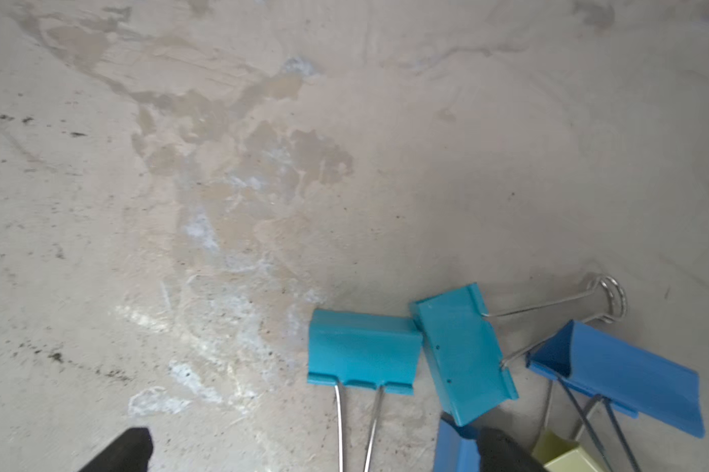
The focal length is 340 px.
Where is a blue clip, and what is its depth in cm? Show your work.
Position in the image: (364, 350)
Edges: (308, 345), (418, 357)
Span in the image = √((418 - 308)² + (357 - 345)²) = 111 px
Physical span ≈ 5.0 cm
Depth = focal length × physical span / span in the image = 340 × 5.0 / 111 = 15.3 cm
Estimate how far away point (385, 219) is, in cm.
17.9
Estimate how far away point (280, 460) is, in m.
0.171
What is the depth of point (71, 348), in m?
0.185
